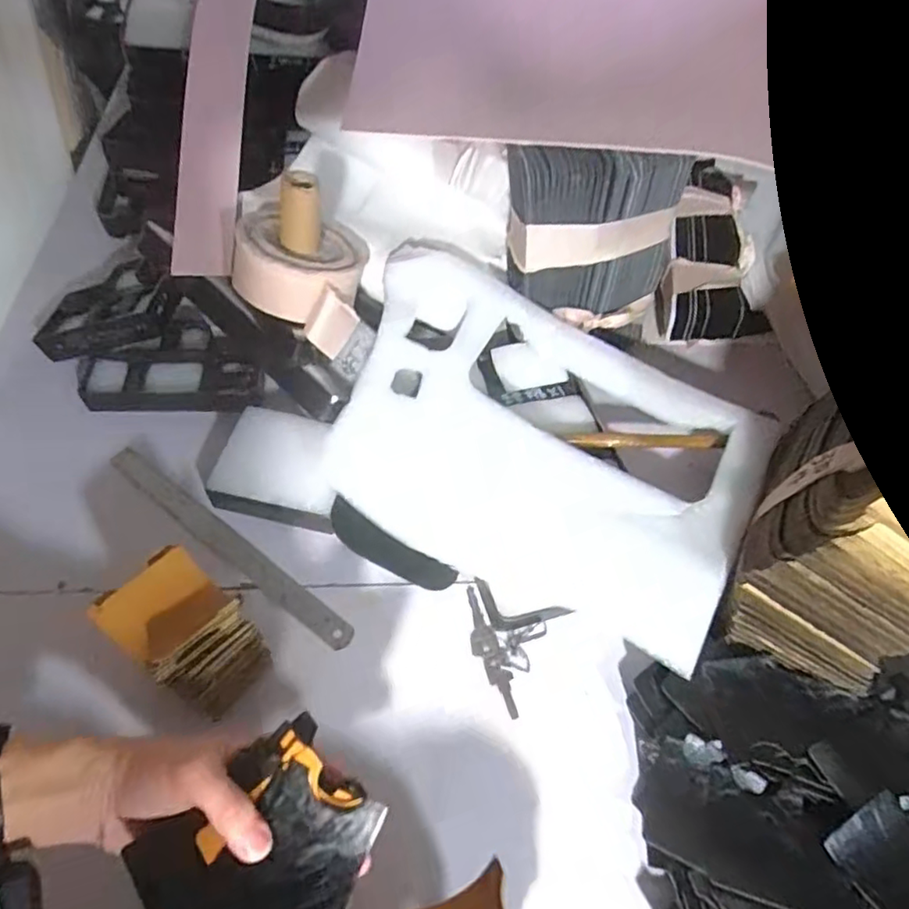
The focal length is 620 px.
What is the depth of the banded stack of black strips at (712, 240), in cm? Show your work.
Edges: (697, 162), (726, 340)
True size ≈ 24.4 cm
Size in the image = sqrt((726 - 697)^2 + (340 - 162)^2) = 180 px
Distance = focal length * true size / size in the image = 620 * 24.4 / 180 = 84.0 cm
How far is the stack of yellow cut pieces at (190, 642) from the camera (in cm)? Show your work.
Edges: (124, 582), (245, 691)
True size ≈ 13.1 cm
Size in the image = sqrt((245 - 124)^2 + (691 - 582)^2) = 163 px
Distance = focal length * true size / size in the image = 620 * 13.1 / 163 = 49.8 cm
